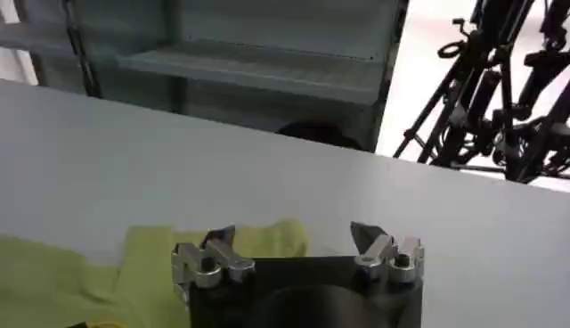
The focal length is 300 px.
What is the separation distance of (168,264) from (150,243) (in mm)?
29

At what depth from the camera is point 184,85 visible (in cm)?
136.5

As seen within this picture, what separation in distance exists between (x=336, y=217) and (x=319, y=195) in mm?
34

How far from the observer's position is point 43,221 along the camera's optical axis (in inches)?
9.85

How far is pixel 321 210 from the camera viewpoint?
0.915 ft

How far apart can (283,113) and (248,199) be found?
1008mm

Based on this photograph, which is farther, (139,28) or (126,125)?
(139,28)

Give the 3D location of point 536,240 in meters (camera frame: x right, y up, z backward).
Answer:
(0.221, -0.063, -0.260)

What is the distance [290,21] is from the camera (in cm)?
111.3

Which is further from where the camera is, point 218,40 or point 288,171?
point 218,40

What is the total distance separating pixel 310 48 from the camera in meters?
1.14

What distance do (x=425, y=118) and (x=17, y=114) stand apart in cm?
112.3

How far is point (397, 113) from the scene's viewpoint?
3.882ft

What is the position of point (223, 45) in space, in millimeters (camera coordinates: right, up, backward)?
(-263, 503, -1198)

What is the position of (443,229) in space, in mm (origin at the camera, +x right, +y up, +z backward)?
(140, -54, -266)

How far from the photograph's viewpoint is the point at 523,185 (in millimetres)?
334

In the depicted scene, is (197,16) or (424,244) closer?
(424,244)

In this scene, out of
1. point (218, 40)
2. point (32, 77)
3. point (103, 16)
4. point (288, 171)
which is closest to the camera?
point (288, 171)

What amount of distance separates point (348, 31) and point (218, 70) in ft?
1.62

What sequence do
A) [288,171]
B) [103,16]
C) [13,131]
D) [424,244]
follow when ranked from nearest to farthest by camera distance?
1. [424,244]
2. [288,171]
3. [13,131]
4. [103,16]

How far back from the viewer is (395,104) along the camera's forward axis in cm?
118.7

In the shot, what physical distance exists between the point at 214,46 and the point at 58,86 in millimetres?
1126

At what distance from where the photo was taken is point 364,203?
29.2 cm
